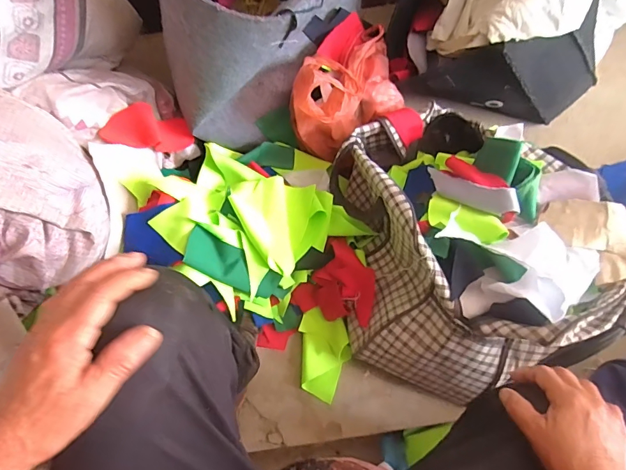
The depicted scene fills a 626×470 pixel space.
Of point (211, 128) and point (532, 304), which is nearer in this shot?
point (532, 304)

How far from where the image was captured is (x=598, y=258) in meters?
0.567

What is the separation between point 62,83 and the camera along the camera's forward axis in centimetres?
65.7

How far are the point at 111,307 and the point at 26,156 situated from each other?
37.1 cm

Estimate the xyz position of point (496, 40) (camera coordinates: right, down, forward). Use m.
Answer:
(0.287, -0.304, 0.656)

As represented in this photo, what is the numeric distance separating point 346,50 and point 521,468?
70.2 cm

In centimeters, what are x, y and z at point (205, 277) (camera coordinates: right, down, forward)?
(-16.0, 6.3, 62.0)

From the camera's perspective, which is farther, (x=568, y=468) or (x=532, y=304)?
(x=532, y=304)

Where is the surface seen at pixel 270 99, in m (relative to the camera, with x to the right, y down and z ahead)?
(-0.080, -0.255, 0.791)

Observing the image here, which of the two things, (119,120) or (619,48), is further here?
(619,48)

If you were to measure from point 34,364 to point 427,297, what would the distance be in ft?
1.617

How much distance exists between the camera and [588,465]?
13.67 inches

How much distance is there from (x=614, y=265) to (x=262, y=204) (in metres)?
0.513

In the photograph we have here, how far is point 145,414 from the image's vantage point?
31.3 centimetres

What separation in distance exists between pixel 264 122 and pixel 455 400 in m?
0.586

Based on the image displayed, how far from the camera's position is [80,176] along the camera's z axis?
58.6cm

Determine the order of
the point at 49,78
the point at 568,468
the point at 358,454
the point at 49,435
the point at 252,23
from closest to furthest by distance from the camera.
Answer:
the point at 49,435, the point at 568,468, the point at 252,23, the point at 49,78, the point at 358,454

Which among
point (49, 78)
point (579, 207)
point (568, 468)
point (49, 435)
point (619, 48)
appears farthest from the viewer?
point (619, 48)

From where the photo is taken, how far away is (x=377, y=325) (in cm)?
65.3

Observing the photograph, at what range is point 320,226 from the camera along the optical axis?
27.55 inches

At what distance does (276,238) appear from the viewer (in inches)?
26.31

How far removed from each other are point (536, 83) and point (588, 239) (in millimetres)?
319

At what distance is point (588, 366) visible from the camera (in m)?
0.704
